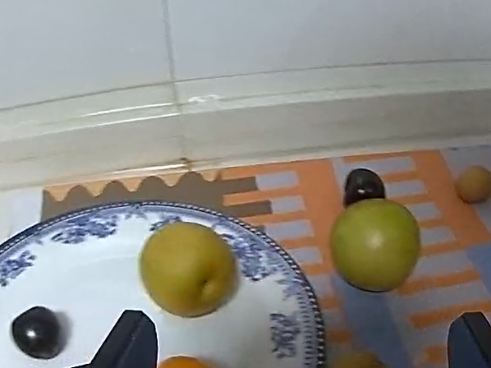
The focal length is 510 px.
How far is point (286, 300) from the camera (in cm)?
25.4
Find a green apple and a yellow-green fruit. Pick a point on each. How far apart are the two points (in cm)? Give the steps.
Green apple: at (374, 245), depth ≈ 25.2 cm
Yellow-green fruit: at (187, 269), depth ≈ 23.1 cm
Offset in the image plane ≈ 9.1 cm
Depth offset = 25.2 - 23.1 = 2.1 cm
Distance = √(offset in the image plane² + depth offset²) = √(9.1² + 2.1²) = 9.3 cm
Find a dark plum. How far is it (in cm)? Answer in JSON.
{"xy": [36, 332], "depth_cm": 21.8}
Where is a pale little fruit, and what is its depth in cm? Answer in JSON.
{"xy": [474, 185], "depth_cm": 32.7}
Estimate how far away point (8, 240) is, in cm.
28.0
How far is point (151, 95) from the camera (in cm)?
35.3
